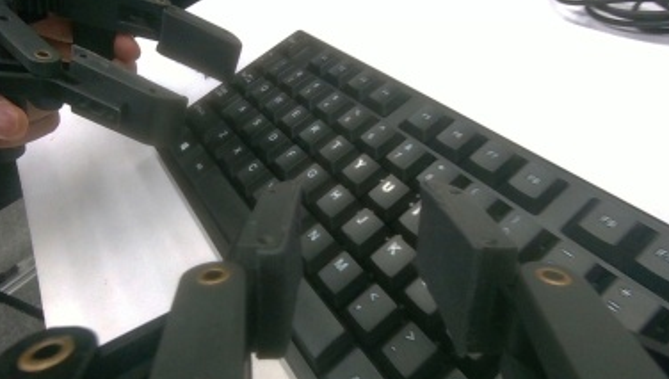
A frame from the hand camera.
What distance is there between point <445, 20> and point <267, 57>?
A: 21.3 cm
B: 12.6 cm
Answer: B
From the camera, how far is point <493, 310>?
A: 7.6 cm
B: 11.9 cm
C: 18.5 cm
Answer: A
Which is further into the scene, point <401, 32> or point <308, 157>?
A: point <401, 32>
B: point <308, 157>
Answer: A
